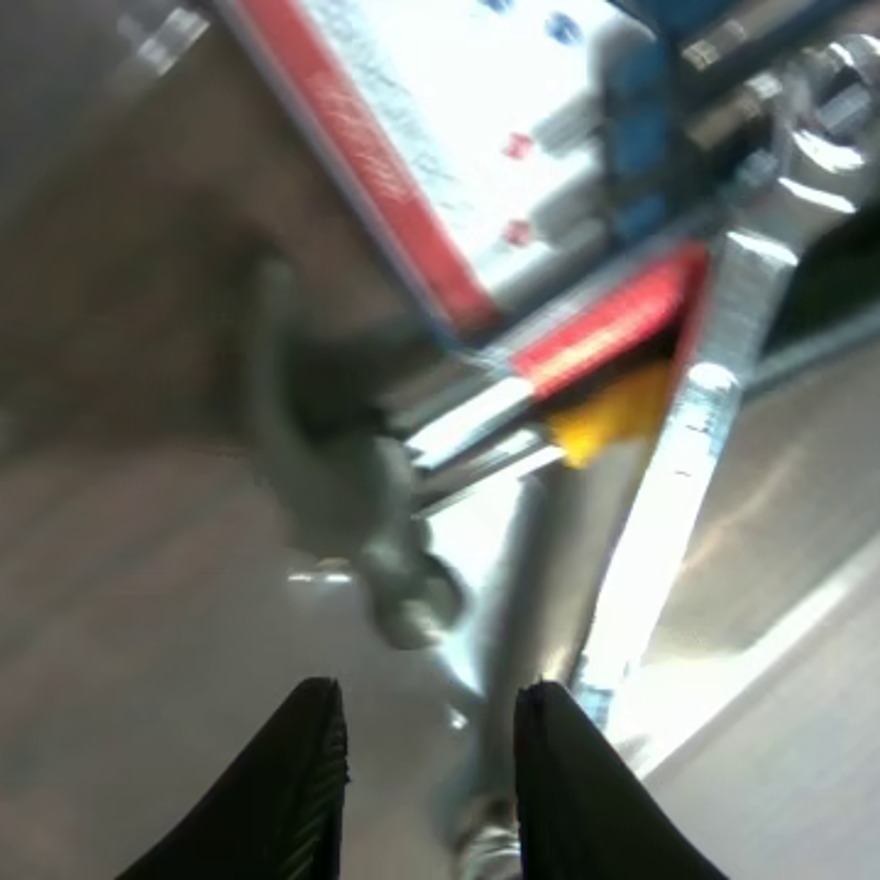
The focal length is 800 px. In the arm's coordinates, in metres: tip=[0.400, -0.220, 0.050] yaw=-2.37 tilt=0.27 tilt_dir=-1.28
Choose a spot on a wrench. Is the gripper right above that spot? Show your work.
Wrench: at (847, 84)
Where the gripper would land: (399, 585)
Gap right in the picture ≈ 0.056 m
Gap up in the picture ≈ 0.078 m
Picture right, in the arm's axes = (cos(yaw), sin(yaw)) = (cos(-2.37), sin(-2.37)) = (-0.717, -0.697)
Picture up, in the arm's axes = (-sin(yaw), cos(yaw)) = (0.697, -0.717)
Move = gap right × picture right + gap up × picture up = 0.056 × (-0.717, -0.697) + 0.078 × (0.697, -0.717) = (0.014, -0.095) m
New position = tip + move = (0.400, -0.220) + (0.014, -0.095) = (0.414, -0.315) m
Distance to move = √(0.014² + (-0.095)²) = 0.096 m
Lined up (within 0.02 m)? 0.096 ≥ 0.02, so no
